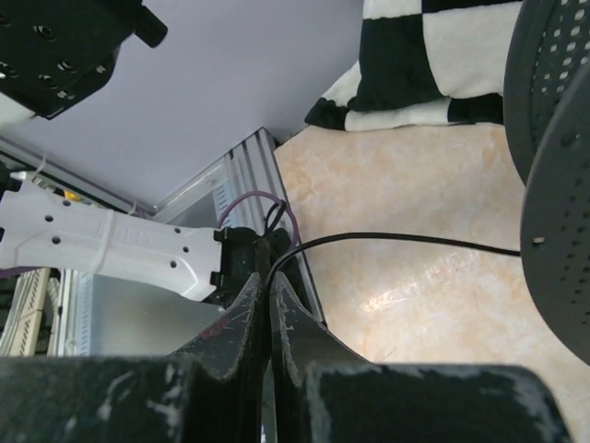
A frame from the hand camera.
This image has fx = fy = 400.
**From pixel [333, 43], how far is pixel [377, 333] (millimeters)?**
421 millimeters

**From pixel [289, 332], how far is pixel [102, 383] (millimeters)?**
60 millimeters

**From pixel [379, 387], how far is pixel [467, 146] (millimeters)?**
489 millimeters

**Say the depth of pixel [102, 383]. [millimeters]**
31 millimeters

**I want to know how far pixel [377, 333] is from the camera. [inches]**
17.5 inches

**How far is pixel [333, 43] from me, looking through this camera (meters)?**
0.600 meters

